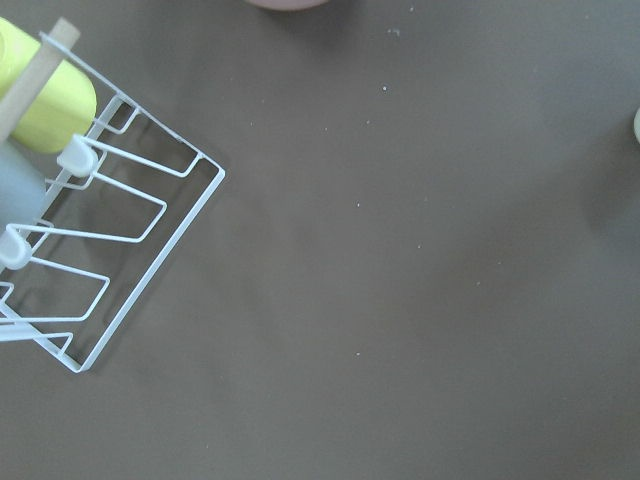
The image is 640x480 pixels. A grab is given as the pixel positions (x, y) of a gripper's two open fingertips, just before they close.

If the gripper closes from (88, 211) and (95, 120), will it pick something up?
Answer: Yes

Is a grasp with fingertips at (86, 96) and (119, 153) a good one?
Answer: No

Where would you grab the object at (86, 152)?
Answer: [[65, 186], [129, 138]]

